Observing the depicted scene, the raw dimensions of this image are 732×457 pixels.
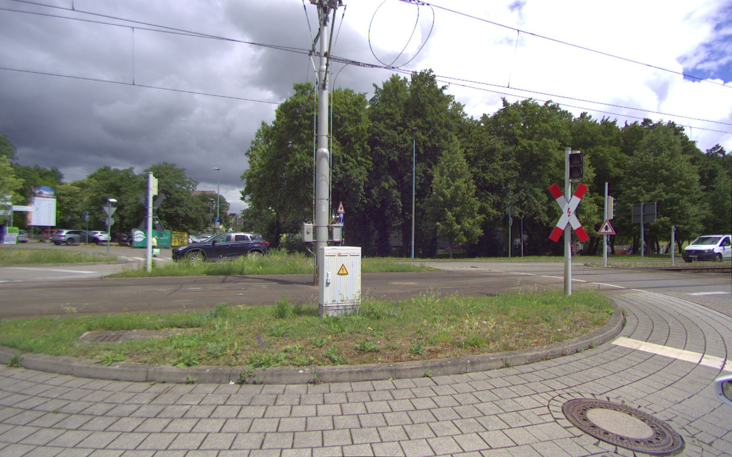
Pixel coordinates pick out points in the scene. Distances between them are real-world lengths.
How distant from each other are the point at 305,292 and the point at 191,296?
2375 mm

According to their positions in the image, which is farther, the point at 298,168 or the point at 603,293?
the point at 298,168

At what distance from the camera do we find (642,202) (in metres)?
28.9

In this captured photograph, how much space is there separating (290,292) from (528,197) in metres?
29.4

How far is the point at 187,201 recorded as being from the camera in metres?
42.1

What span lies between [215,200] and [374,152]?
5230cm

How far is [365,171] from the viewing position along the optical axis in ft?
95.2

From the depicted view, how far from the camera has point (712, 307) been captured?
737cm

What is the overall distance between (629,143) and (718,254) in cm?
1737

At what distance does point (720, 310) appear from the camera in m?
7.18

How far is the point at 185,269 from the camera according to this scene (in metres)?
12.6

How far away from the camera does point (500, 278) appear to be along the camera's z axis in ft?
39.4

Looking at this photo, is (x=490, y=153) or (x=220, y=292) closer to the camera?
(x=220, y=292)

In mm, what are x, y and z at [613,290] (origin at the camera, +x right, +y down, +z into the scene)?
(6238, 1454, 9584)

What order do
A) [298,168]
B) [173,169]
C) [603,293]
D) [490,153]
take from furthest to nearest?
[173,169], [490,153], [298,168], [603,293]

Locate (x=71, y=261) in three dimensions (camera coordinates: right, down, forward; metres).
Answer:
(-14.66, 1.42, 18.49)

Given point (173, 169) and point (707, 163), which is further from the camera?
point (707, 163)

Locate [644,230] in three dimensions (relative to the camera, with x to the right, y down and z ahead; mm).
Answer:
(23191, -28, 31637)

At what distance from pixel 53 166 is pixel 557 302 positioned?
7907 cm

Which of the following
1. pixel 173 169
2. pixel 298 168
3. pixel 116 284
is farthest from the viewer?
pixel 173 169

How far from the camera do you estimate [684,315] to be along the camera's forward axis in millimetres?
6617

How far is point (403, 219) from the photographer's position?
3837 centimetres

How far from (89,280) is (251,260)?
203 inches
